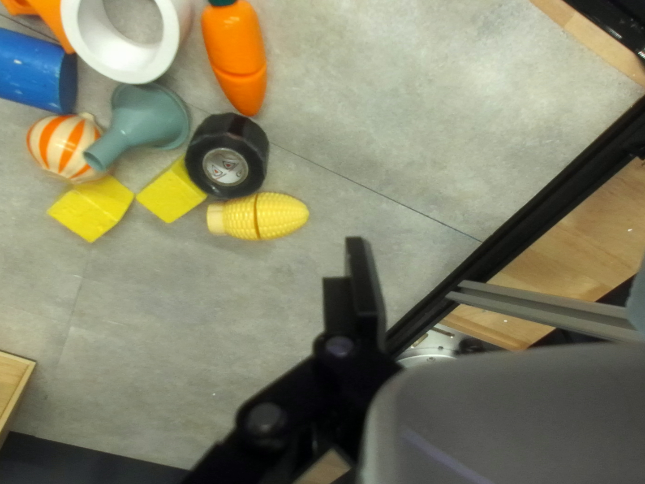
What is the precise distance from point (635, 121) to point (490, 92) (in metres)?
0.097

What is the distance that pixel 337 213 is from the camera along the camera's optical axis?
1.312 feet

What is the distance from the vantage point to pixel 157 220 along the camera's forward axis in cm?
41.1

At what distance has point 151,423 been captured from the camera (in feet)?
2.183

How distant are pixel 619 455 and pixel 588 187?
1.080 feet

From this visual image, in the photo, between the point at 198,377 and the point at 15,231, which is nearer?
the point at 15,231

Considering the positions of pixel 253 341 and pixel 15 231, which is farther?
pixel 253 341

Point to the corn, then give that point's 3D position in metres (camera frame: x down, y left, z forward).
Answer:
[257,217], at (-0.018, 0.049, 0.363)

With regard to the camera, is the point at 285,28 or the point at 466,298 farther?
the point at 466,298

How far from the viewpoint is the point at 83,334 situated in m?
0.528

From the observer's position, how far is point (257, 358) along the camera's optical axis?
1.802 feet

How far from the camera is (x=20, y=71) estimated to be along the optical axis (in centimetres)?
29.2

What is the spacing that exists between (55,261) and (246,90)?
0.274 metres

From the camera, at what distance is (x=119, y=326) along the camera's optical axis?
517 millimetres

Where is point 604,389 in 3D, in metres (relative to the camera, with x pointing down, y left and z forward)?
(0.023, -0.044, 0.074)

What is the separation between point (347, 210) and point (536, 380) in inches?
12.79

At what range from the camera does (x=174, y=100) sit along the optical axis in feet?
1.066

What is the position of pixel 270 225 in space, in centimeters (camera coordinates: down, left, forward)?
(-1.3, 3.9, 36.5)
